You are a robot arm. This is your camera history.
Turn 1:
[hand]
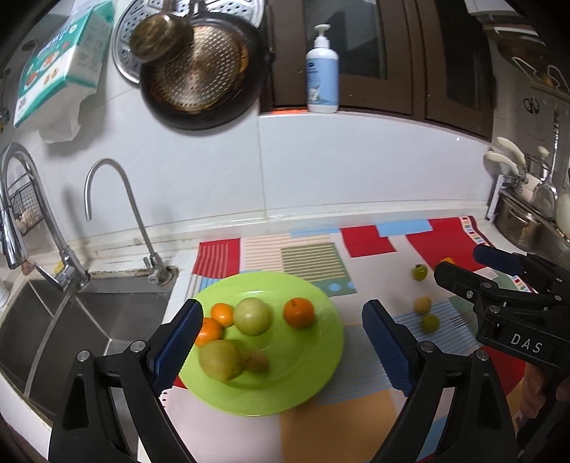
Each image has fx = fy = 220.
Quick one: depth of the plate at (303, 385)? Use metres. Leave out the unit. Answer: 0.196
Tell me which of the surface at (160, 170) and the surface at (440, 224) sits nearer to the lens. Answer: surface at (160, 170)
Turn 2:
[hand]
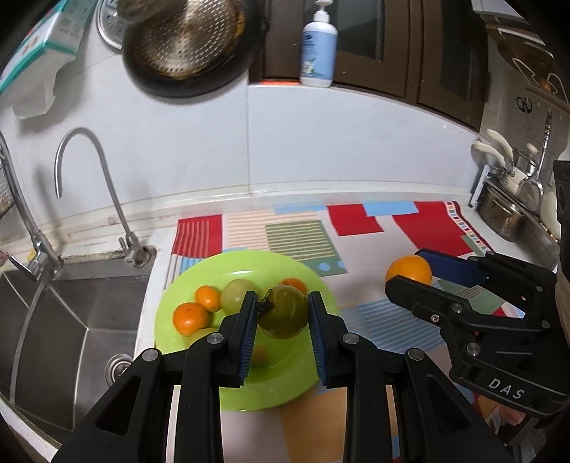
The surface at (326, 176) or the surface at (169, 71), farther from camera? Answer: surface at (326, 176)
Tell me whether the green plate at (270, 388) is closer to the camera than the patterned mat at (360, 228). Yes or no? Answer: Yes.
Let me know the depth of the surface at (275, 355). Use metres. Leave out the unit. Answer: 0.215
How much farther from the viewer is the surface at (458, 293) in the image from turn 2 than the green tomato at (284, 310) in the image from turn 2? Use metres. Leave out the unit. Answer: 0.176
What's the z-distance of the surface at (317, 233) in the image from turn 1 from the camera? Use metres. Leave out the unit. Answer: 0.445
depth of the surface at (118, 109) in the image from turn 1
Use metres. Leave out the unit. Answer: 0.271
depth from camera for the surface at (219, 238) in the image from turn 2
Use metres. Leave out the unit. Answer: 0.366
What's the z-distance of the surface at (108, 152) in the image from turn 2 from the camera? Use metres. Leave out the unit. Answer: 0.283
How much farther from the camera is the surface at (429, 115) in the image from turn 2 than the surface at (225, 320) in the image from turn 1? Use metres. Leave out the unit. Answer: 0.089
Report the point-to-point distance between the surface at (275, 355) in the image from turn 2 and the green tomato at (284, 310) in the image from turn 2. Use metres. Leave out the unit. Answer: 0.143
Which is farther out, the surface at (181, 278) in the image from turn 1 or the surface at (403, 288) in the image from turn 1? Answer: surface at (181, 278) in the image from turn 1
